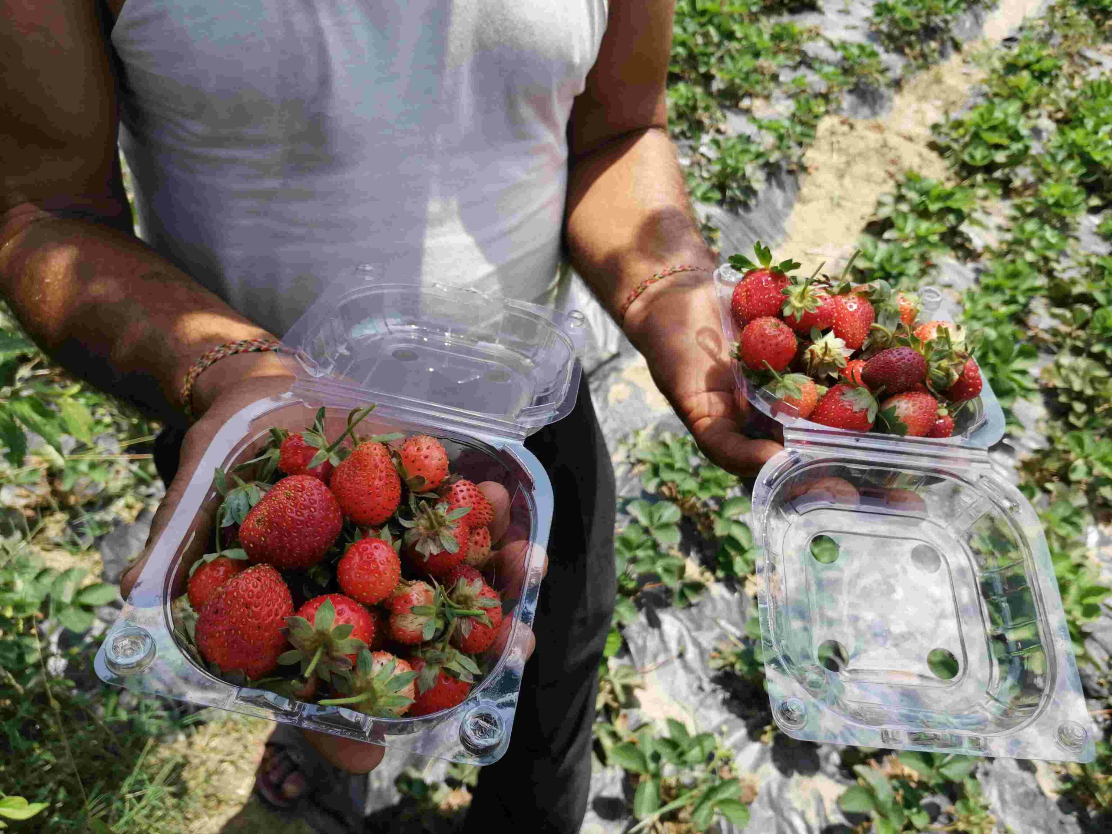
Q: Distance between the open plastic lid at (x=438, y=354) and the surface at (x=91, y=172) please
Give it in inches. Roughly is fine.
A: My estimate is 7in.
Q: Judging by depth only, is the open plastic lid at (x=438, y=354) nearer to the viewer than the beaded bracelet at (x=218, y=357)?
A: Nope.
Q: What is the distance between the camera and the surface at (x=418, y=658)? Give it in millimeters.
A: Approximately 412mm.
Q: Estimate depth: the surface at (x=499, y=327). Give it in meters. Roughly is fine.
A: Looks like 0.55m.
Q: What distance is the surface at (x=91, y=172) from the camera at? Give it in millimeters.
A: 482mm, roughly.
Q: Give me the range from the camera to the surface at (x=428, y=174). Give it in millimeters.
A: About 510mm.
